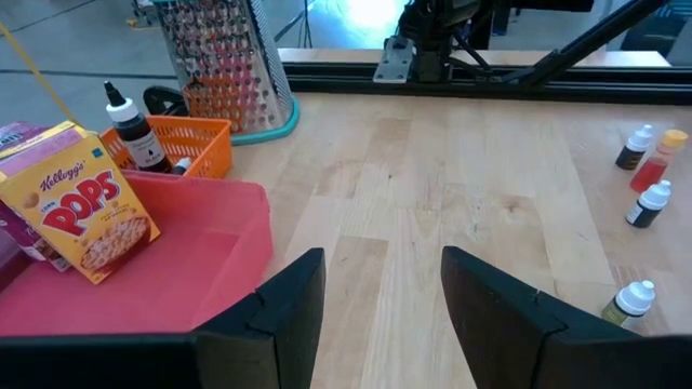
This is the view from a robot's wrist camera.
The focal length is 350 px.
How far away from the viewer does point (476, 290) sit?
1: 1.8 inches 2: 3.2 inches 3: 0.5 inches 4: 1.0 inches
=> 2
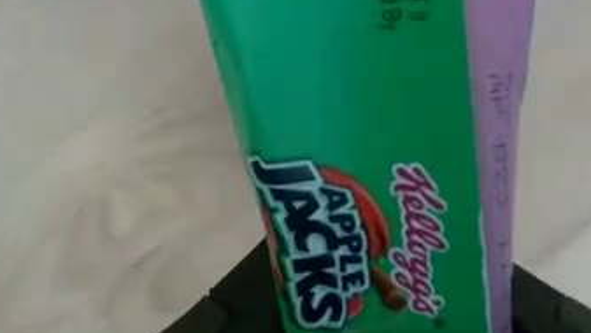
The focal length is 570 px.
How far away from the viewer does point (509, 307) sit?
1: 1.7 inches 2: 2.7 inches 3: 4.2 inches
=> 2
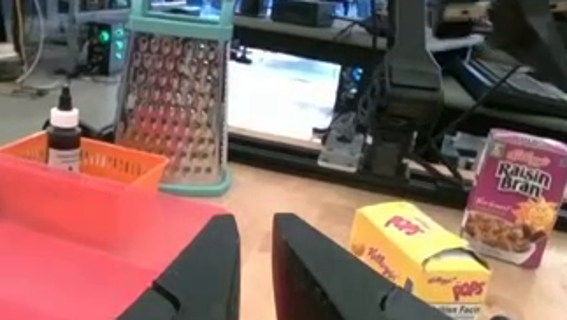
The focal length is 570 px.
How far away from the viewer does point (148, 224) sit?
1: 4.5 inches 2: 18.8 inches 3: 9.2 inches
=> 2
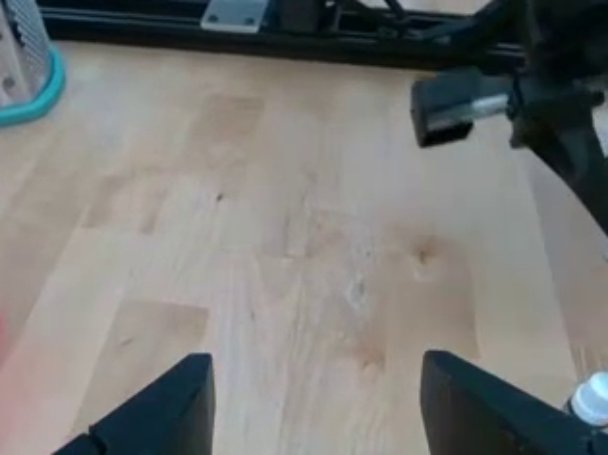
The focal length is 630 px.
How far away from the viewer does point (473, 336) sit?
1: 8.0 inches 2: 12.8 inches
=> 2
